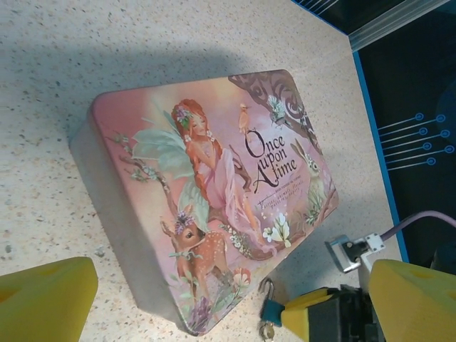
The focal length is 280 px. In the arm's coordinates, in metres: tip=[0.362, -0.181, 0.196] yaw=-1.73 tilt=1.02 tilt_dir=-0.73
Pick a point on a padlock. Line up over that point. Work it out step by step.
Padlock: at (271, 310)
Spot straight below the gripper: (84, 265)
Error right in the image ≈ 0.216 m
Error up in the image ≈ -0.050 m
Image right, in the arm's axes = (cos(yaw), sin(yaw)) = (cos(-1.73), sin(-1.73)) = (-0.159, -0.987)
Image up, in the arm's axes = (-sin(yaw), cos(yaw)) = (0.987, -0.159)
Move = error right × image right + error up × image up = 0.216 × (-0.159, -0.987) + (-0.050) × (0.987, -0.159) = (-0.084, -0.205) m
Goal = tip + move = (0.362, -0.181) + (-0.084, -0.205) = (0.278, -0.386) m
Distance to move = √((-0.084)² + (-0.205)²) = 0.222 m
Lined up before the move (within 0.02 m)? 0.222 ≥ 0.02, so no
